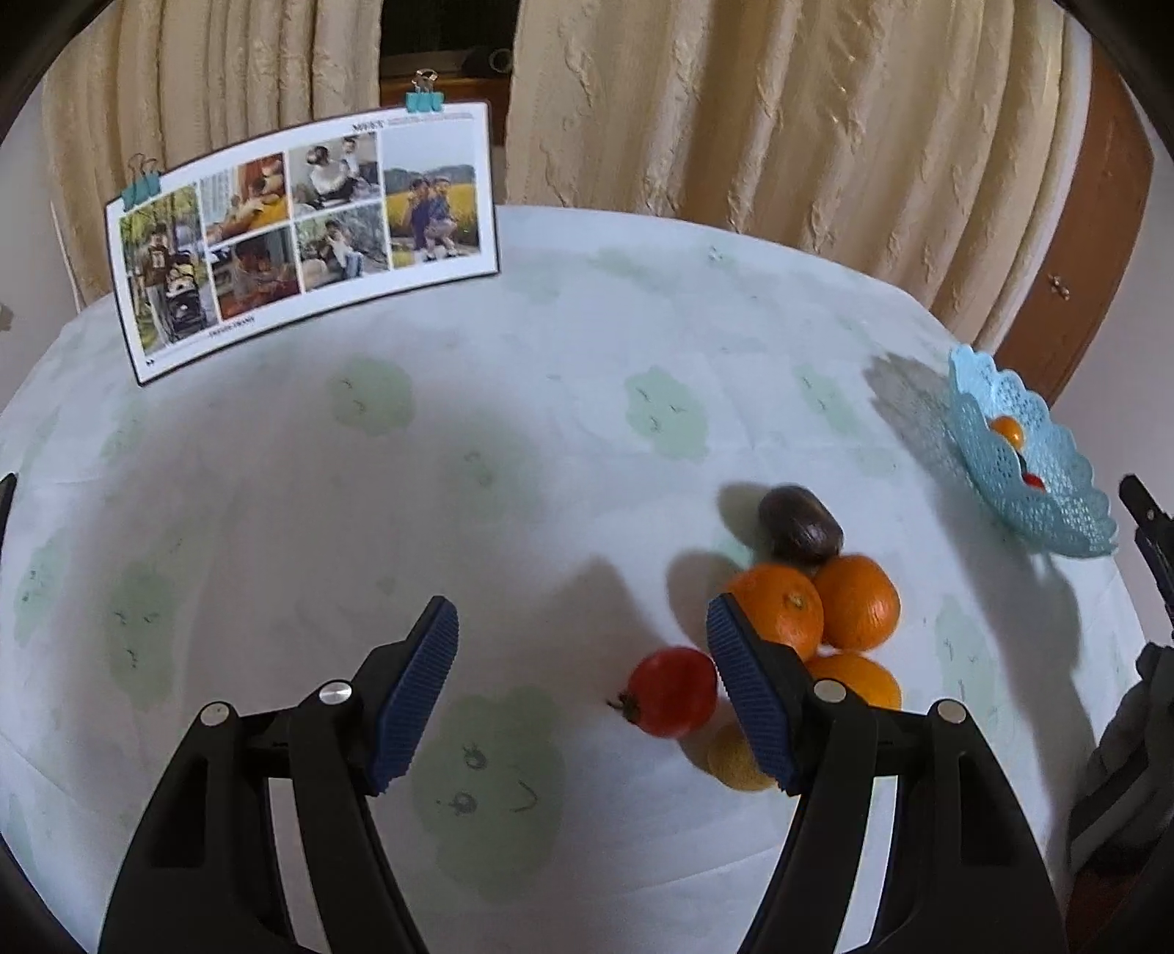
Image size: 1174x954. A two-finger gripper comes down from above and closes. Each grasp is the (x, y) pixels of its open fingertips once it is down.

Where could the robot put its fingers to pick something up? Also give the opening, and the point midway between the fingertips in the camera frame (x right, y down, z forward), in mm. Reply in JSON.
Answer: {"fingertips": [[608, 646], [708, 761]], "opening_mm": 50, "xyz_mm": [23, 68, 127]}

